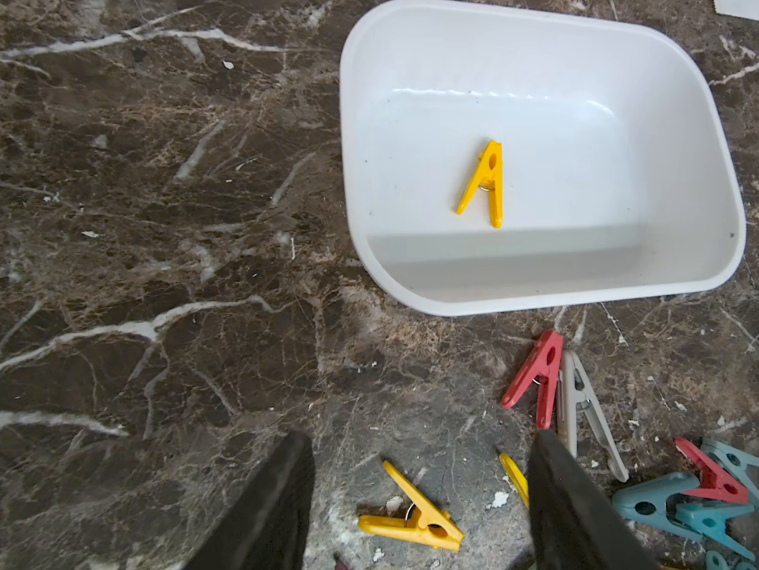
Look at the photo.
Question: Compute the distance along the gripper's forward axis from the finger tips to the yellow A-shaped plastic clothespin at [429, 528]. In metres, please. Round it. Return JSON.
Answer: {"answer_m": 0.06}

